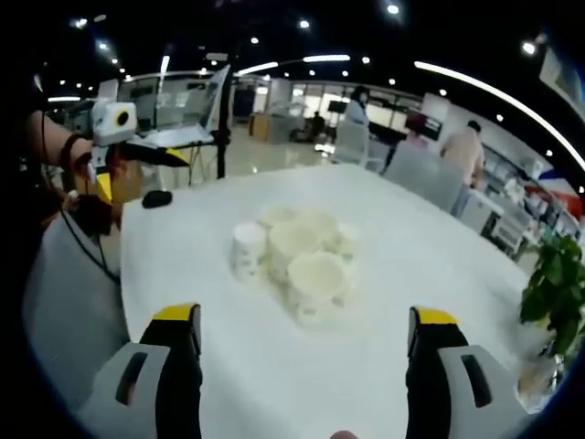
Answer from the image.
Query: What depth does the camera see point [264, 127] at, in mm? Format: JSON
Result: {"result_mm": 4657}
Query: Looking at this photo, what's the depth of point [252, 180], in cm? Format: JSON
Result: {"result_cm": 65.9}
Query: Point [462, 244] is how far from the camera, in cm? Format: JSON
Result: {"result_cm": 55.6}
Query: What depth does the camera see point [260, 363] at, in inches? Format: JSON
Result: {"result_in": 7.6}
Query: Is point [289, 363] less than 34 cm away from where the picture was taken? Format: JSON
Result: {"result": true}
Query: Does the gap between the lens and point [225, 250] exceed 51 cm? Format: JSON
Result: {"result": false}
